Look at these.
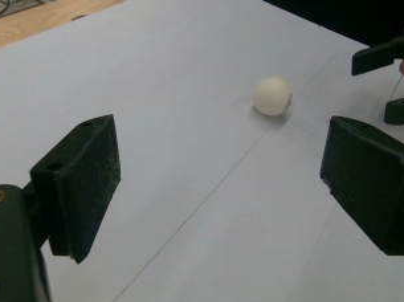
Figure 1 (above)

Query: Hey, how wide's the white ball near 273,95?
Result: 3.7cm
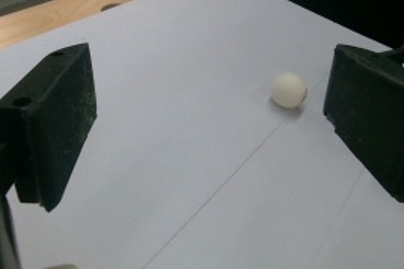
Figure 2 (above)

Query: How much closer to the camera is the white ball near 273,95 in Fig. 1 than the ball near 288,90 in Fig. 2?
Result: 7.0cm
